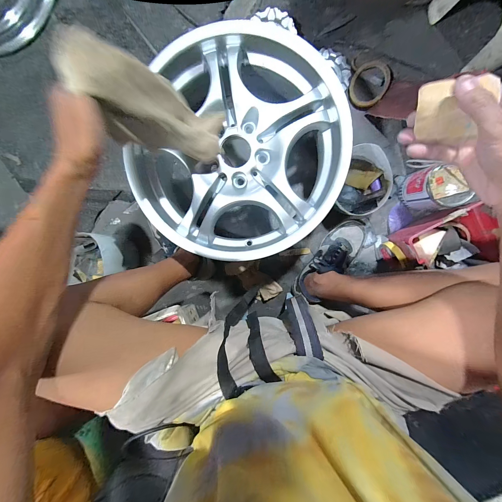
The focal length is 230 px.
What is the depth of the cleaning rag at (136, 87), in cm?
37.7
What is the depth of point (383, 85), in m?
0.588
